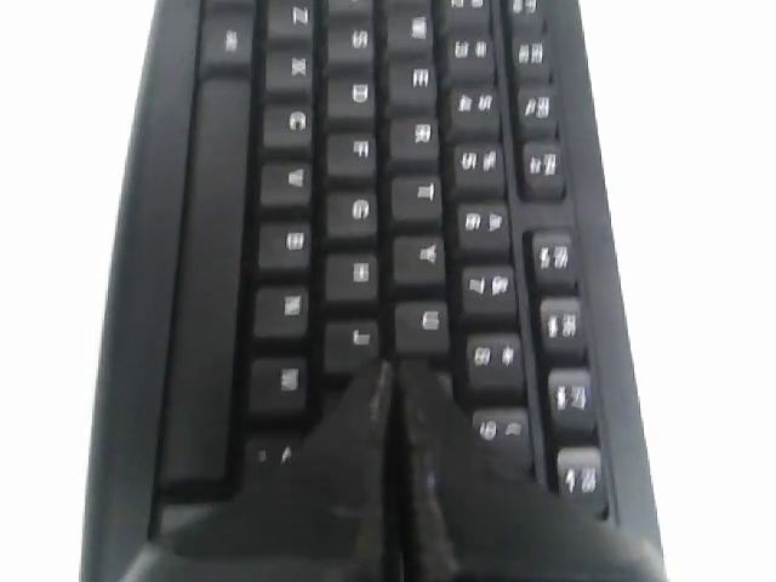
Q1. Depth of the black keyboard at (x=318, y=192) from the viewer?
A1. 176 millimeters.

